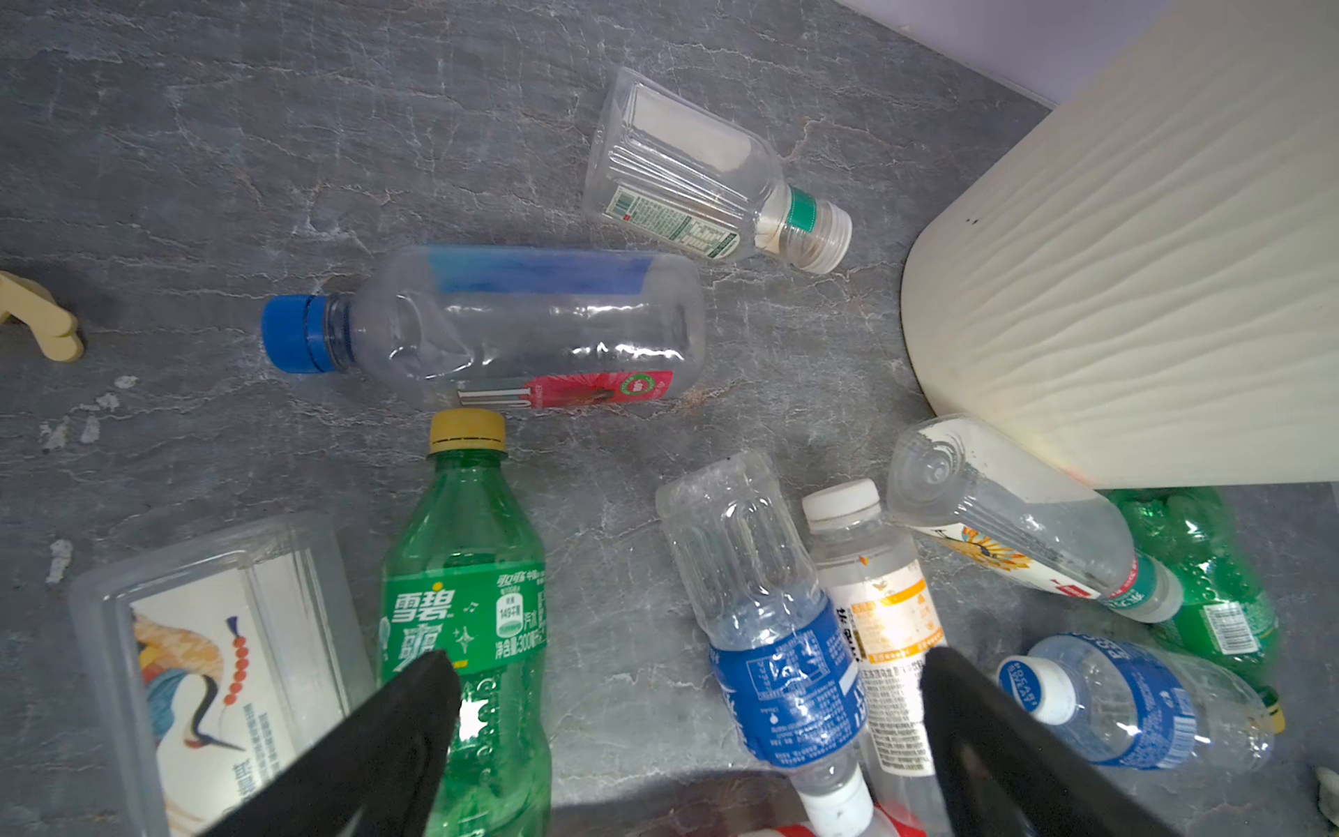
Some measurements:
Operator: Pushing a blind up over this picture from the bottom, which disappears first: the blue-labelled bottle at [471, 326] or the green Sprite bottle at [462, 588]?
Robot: the green Sprite bottle
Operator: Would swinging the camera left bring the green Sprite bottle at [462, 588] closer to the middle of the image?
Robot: yes
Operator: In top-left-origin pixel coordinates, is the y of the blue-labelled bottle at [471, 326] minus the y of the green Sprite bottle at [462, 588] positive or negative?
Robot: negative
